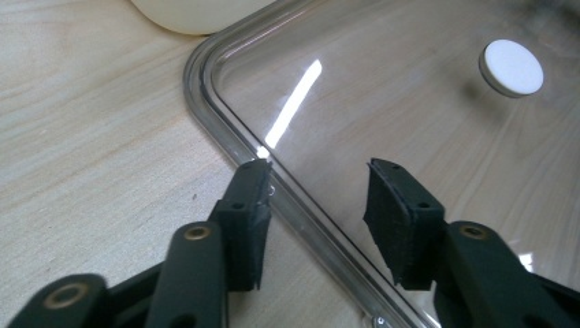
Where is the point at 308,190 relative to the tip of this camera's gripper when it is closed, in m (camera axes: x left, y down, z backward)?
(0.003, 0.004, -0.007)

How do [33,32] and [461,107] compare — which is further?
[461,107]

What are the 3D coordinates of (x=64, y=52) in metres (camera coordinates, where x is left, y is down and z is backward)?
(0.088, -0.044, -0.116)

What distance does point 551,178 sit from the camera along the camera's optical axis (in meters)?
0.17

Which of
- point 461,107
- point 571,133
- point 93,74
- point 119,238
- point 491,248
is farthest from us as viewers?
point 571,133

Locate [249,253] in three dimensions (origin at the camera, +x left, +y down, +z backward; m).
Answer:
(0.009, 0.021, -0.070)

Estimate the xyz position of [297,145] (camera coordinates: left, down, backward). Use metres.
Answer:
(-0.004, -0.008, -0.128)

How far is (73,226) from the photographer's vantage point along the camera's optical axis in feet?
0.30

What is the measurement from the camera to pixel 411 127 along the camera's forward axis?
15.3 cm

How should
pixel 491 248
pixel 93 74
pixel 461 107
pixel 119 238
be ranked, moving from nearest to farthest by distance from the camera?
pixel 491 248, pixel 119 238, pixel 93 74, pixel 461 107

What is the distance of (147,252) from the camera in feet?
0.31

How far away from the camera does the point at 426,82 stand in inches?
6.82

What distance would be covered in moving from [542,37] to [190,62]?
289mm

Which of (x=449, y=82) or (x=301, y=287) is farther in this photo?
(x=449, y=82)

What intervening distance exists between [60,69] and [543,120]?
0.27 meters

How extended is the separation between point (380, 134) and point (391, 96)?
2.8 cm

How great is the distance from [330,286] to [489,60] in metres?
0.14

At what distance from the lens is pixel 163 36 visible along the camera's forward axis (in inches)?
5.23

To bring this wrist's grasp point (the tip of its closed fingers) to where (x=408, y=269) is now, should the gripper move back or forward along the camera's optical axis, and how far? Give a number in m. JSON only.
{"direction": "back", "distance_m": 0.041}

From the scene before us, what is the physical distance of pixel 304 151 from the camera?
128 mm

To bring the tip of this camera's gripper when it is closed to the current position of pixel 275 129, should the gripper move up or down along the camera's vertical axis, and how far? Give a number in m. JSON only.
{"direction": "up", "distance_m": 0.021}

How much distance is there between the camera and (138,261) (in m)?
0.09

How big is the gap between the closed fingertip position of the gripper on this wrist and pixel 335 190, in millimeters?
15

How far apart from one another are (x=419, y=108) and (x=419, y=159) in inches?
1.30

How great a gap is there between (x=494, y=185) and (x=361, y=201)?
8.1 centimetres

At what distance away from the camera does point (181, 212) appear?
102 millimetres
